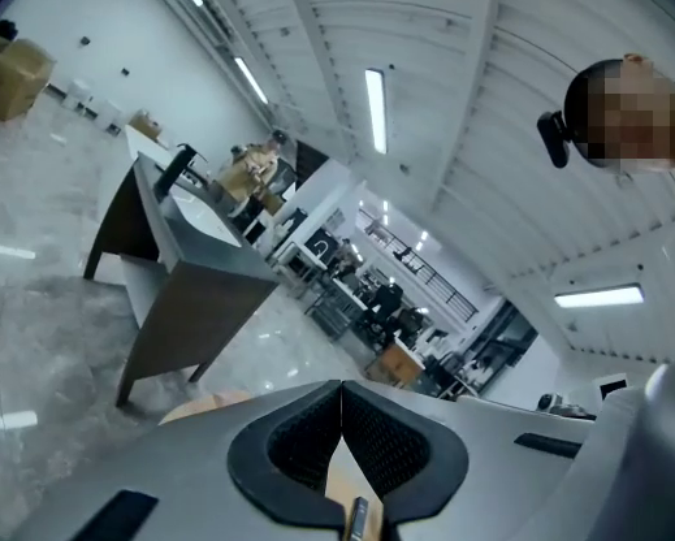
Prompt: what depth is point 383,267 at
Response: 4.792 m

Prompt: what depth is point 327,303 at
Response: 3.347 m

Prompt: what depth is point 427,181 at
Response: 2.803 m

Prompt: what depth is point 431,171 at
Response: 2.555 m

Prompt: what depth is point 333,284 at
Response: 3.199 m

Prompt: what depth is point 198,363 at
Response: 0.734 m

